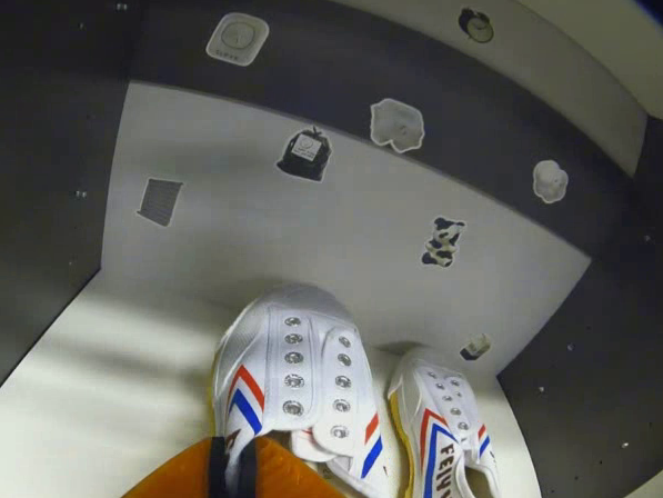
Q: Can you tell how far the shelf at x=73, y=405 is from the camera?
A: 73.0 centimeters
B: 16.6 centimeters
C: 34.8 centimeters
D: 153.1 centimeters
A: B: 16.6 centimeters
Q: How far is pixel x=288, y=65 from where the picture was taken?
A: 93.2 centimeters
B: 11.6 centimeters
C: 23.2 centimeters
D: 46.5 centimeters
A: C: 23.2 centimeters
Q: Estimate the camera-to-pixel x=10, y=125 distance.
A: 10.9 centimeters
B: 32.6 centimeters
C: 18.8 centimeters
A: A: 10.9 centimeters
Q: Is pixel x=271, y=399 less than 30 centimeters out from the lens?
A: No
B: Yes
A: B: Yes
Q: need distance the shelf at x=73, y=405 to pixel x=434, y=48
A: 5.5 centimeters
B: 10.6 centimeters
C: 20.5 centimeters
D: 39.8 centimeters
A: D: 39.8 centimeters
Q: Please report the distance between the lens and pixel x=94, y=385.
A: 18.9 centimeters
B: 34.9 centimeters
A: A: 18.9 centimeters
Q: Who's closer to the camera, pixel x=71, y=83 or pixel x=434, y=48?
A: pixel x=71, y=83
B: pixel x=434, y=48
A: A: pixel x=71, y=83
